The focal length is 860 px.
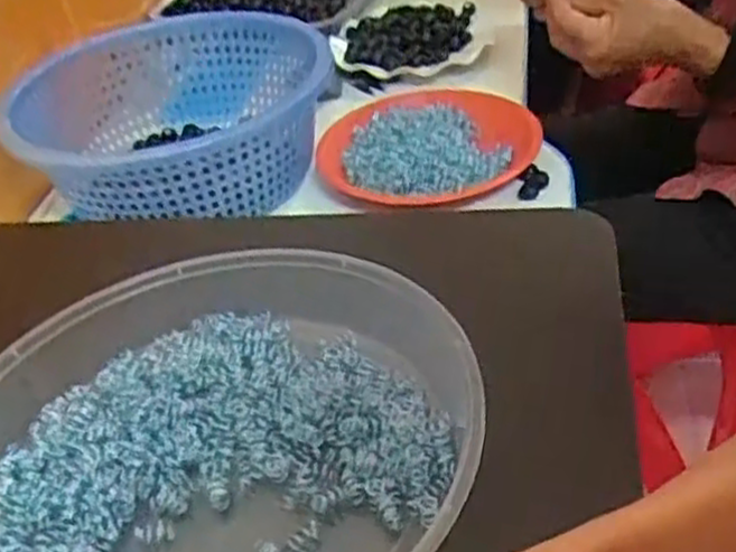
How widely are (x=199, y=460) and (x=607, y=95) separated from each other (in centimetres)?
75.1

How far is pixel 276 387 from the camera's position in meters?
0.417

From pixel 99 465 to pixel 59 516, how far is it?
2.6 centimetres

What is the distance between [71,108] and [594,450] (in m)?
0.595

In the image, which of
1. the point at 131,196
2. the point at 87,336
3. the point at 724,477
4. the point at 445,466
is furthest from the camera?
the point at 131,196

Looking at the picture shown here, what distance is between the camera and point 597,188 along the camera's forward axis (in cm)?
107.9

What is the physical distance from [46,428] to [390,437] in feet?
0.543

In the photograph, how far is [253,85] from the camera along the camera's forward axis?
0.897m

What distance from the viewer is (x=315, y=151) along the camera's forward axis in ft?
2.635

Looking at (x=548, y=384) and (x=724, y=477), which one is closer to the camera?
(x=724, y=477)

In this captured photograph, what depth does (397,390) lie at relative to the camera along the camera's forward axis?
0.400m

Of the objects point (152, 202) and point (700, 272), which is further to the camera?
point (700, 272)

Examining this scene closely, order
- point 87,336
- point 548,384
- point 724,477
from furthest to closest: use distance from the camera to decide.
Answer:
point 548,384 > point 87,336 > point 724,477

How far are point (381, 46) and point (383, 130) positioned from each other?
20.8cm

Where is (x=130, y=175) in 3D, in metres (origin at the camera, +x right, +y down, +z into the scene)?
(-0.179, -0.076, 0.670)

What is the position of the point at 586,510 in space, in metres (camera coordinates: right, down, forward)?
(0.211, 0.227, 0.820)

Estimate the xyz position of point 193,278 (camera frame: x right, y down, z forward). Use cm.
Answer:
(-9.1, 0.1, 46.1)

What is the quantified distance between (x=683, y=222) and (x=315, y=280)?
0.476m

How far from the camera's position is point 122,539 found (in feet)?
1.188

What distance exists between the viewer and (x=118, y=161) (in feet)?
2.141

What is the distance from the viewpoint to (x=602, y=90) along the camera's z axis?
974mm

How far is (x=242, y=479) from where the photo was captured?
0.377m

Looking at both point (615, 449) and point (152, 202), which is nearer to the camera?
point (152, 202)
